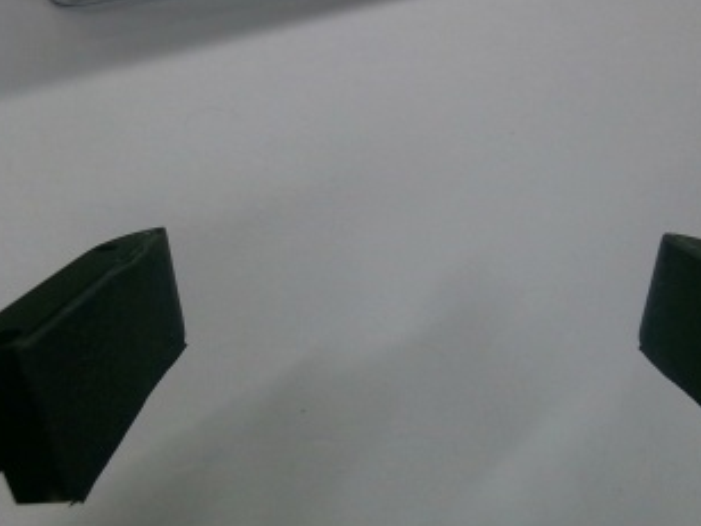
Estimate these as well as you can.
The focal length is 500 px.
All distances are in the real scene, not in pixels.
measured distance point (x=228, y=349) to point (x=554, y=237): 0.120 meters
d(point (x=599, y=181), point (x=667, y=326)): 0.130 meters
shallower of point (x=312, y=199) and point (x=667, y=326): Point (x=667, y=326)
